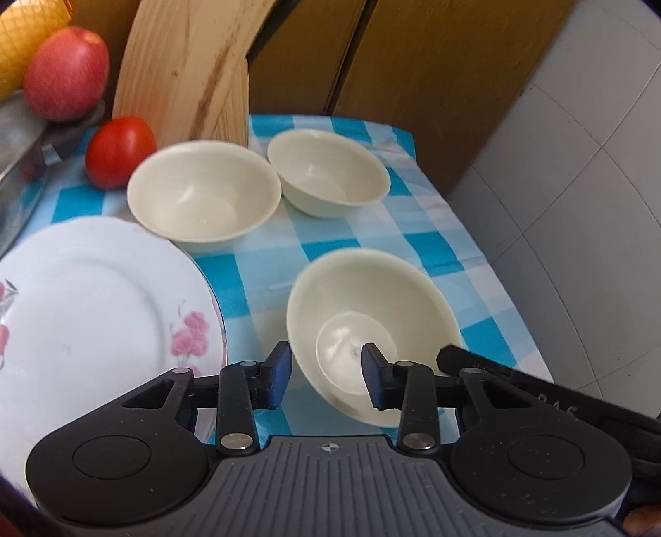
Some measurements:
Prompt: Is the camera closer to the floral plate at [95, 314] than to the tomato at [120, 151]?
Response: Yes.

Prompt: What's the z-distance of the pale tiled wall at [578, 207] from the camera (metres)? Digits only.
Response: 0.402

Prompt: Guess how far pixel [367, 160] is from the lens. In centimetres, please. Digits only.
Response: 29.5

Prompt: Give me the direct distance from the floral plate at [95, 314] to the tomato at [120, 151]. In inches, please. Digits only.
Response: 5.7

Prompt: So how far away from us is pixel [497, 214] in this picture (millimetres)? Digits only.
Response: 577

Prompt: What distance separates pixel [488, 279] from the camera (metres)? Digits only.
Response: 0.312

